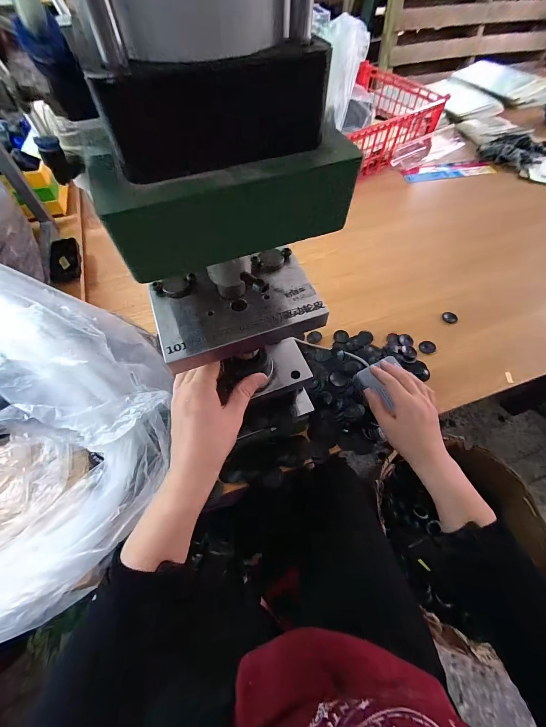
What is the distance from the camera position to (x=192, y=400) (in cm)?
26.0

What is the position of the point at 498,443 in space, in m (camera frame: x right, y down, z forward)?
(0.902, 0.319, 1.153)

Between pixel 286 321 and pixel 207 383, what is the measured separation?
0.319ft

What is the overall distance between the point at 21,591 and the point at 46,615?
0.040m

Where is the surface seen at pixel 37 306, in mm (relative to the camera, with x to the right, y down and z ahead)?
(-258, -62, 316)

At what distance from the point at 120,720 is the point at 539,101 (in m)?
1.966

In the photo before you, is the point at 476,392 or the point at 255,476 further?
the point at 476,392

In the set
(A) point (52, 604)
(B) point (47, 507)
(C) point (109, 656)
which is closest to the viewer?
(A) point (52, 604)

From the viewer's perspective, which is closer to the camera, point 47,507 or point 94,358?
point 94,358

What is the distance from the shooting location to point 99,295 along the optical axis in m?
0.602

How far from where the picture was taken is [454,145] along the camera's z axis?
0.916 meters

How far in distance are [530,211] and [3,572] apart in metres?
1.372

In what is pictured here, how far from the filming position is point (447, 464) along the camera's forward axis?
0.363 meters

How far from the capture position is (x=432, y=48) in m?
1.555

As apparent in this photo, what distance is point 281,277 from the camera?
0.262m

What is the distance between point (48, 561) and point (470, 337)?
749 millimetres

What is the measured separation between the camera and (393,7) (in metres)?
1.420

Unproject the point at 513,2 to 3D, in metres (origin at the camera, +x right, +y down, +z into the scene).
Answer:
(1.258, -1.889, 1.508)

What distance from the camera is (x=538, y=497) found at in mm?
1012

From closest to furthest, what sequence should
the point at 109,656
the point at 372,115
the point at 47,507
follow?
1. the point at 47,507
2. the point at 109,656
3. the point at 372,115

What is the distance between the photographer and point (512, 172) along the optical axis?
854mm

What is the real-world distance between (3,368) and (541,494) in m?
1.469

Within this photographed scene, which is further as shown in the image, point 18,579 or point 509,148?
point 509,148
